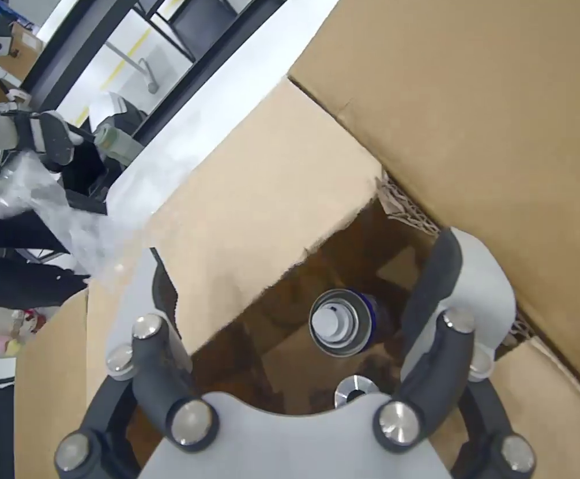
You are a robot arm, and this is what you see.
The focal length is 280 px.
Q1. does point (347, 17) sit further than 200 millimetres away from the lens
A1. nope

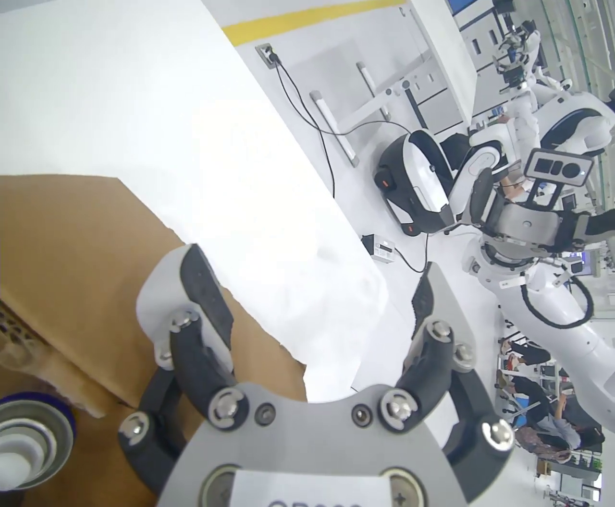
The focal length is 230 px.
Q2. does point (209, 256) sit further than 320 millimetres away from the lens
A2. nope

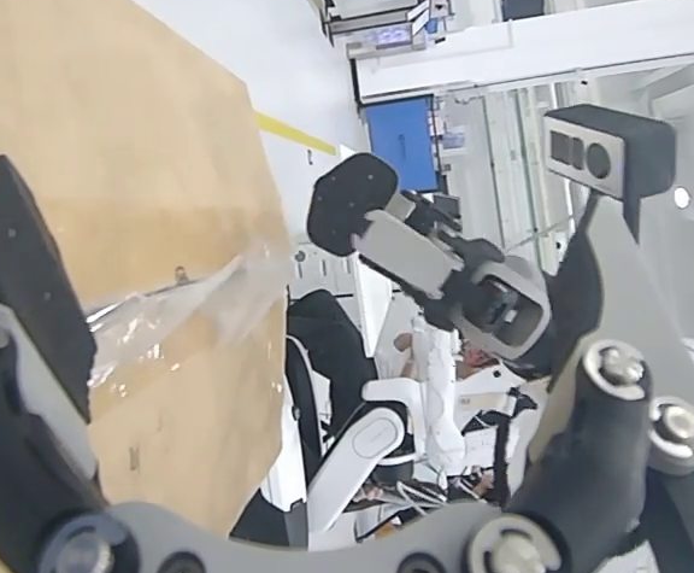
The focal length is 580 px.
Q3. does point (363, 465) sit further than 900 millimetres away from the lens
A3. yep

